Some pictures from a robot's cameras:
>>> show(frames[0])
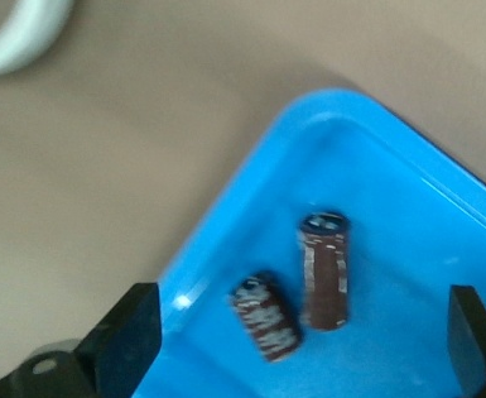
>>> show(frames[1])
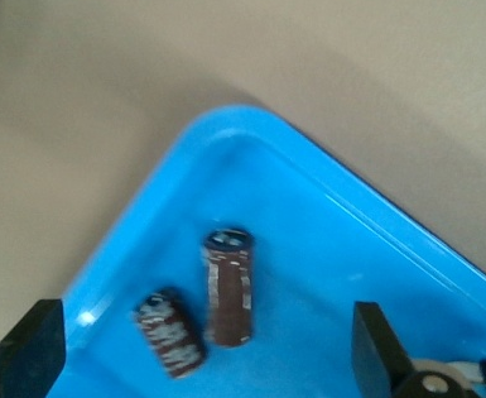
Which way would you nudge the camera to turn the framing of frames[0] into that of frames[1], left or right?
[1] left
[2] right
2

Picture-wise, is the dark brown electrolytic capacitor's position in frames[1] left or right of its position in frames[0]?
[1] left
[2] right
1

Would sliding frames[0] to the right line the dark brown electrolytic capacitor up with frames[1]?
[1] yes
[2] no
2

